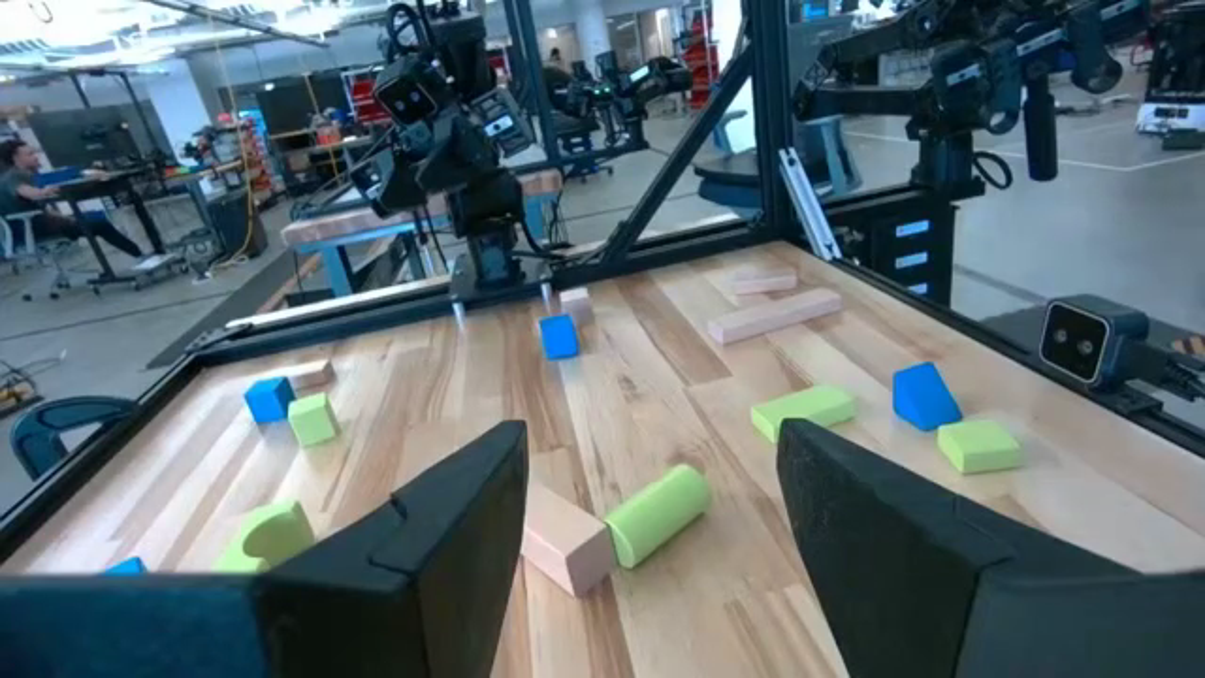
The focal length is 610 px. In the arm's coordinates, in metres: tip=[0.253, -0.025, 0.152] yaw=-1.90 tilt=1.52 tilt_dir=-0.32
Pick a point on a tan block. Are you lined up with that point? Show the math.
Tan block: pixel (563, 539)
Where the gripper would land if lowered straight down: below the picture
Gap right in the picture ≈ -0.057 m
Gap up in the picture ≈ 0.151 m
Picture right, in the arm's axes = (cos(yaw), sin(yaw)) = (cos(-1.90), sin(-1.90)) = (-0.323, -0.946)
Picture up, in the arm's axes = (-sin(yaw), cos(yaw)) = (0.946, -0.323)
Move = gap right · picture right + gap up · picture up = -0.057 · (-0.323, -0.946) + 0.151 · (0.946, -0.323) = (0.161, 0.005) m
New position = tip + move = (0.253, -0.025) + (0.161, 0.005) = (0.414, -0.020) m
Distance to move = √(0.161² + 0.005²) = 0.161 m
Lined up (within 0.02 m)? 0.161 ≥ 0.02, so no
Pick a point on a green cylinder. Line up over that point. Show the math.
Green cylinder: pixel (656, 516)
Where the gripper would land if lowered straight down: below the picture
Gap right in the picture ≈ -0.010 m
Gap up in the picture ≈ 0.166 m
Picture right, in the arm's axes = (cos(yaw), sin(yaw)) = (cos(-1.90), sin(-1.90)) = (-0.323, -0.946)
Picture up, in the arm's axes = (-sin(yaw), cos(yaw)) = (0.946, -0.323)
Move = gap right · picture right + gap up · picture up = -0.010 · (-0.323, -0.946) + 0.166 · (0.946, -0.323) = (0.160, -0.044) m
New position = tip + move = (0.253, -0.025) + (0.160, -0.044) = (0.413, -0.069) m
Distance to move = √(0.160² + (-0.044)²) = 0.166 m
Lined up already (within 0.02 m)? 0.166 ≥ 0.02, so no
